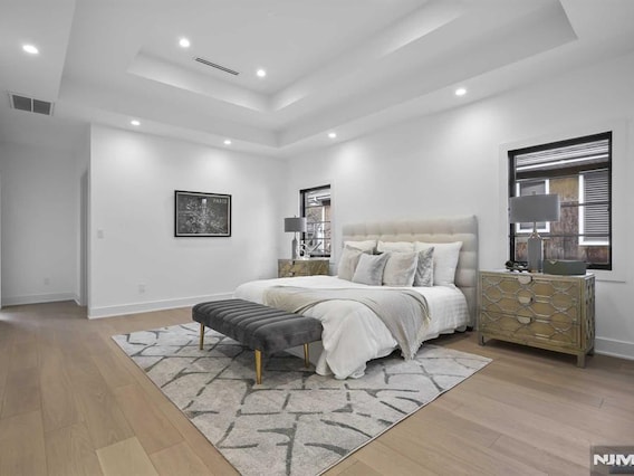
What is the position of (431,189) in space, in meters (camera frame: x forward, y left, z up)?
(4.58, -1.47, 0.63)

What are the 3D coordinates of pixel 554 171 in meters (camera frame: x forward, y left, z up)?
(3.76, -2.47, 0.69)

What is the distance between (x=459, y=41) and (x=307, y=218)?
3851mm

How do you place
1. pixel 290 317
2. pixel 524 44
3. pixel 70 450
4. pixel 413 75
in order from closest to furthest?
pixel 70 450
pixel 290 317
pixel 524 44
pixel 413 75

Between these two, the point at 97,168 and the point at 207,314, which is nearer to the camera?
the point at 207,314

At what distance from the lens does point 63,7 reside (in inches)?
96.4

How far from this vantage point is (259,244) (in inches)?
255

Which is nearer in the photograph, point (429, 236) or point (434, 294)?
point (434, 294)

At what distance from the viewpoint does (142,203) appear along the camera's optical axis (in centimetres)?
509

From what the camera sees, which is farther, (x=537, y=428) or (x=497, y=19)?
(x=497, y=19)

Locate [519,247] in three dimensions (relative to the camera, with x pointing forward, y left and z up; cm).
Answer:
(395, -222, -10)

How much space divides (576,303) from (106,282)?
17.5 ft

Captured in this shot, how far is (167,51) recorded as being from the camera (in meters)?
3.84

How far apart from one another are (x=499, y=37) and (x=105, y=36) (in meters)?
3.73

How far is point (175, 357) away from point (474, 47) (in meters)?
4.10

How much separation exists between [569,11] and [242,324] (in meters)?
3.33

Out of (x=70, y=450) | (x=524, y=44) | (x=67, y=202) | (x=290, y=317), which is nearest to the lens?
(x=70, y=450)

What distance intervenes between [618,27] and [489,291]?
2.33 metres

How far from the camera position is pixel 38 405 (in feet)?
7.18

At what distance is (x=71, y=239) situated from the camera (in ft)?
20.5

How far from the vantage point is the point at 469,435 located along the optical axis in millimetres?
1913

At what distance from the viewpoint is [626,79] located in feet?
10.5

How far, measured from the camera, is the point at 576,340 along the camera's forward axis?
2.95 metres
